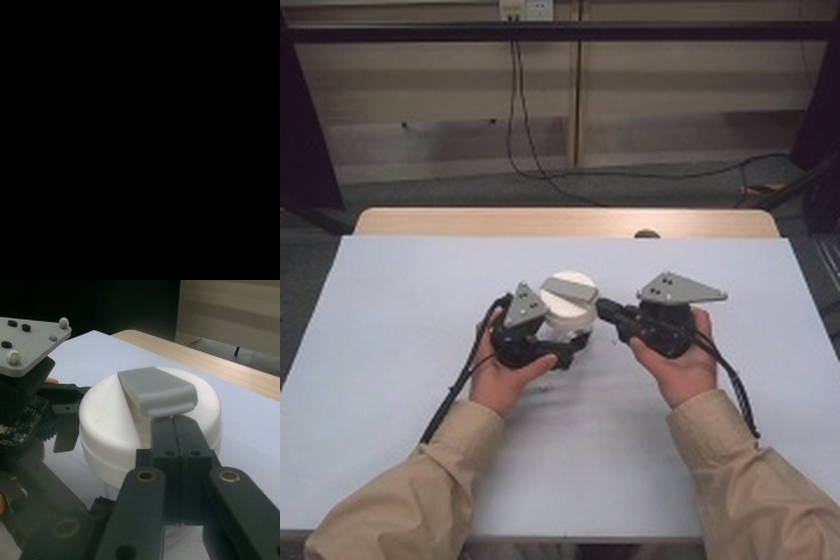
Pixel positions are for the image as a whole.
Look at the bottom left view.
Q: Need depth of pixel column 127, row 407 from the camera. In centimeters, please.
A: Roughly 11.9 cm.
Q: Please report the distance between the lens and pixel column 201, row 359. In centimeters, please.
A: Roughly 46.8 cm from the viewpoint.
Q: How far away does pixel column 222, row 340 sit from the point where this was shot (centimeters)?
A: Depth: 149.4 cm.
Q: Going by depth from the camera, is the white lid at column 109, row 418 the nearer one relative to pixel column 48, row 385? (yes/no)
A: yes
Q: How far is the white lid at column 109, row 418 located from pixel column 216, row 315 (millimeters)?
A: I'd say 1519 mm.
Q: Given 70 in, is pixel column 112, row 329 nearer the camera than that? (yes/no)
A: yes
